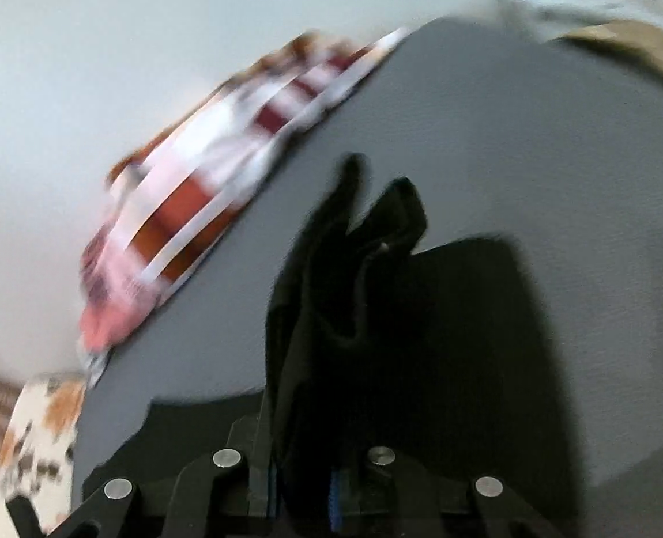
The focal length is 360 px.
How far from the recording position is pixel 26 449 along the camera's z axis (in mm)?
638

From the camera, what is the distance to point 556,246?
0.176 metres

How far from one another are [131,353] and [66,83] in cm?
54.5

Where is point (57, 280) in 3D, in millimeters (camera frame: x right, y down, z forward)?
(-674, 15, 690)

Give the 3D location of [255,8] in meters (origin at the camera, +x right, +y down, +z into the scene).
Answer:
(-0.112, -0.437, 0.463)

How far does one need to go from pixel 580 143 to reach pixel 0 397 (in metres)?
1.613

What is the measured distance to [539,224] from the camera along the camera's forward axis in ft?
0.623

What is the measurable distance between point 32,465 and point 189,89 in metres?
1.037

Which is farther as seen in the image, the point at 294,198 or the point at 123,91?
the point at 123,91

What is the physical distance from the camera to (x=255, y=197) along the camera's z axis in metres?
0.498

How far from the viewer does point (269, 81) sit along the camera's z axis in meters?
0.477

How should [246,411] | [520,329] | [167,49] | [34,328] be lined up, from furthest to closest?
1. [34,328]
2. [167,49]
3. [246,411]
4. [520,329]

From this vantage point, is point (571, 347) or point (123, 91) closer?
point (571, 347)

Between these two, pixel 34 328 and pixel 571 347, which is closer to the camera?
pixel 571 347

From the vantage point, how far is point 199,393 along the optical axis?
1.196ft

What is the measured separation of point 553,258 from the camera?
0.174m

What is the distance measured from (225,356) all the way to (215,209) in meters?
0.225

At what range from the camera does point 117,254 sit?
1.695 ft

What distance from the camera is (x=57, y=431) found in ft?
2.297

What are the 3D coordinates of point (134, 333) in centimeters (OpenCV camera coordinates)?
(-40.3, 12.8, 63.9)

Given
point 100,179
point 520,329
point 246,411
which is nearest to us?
point 520,329

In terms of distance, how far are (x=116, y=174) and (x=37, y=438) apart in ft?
2.673

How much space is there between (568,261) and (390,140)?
222 millimetres
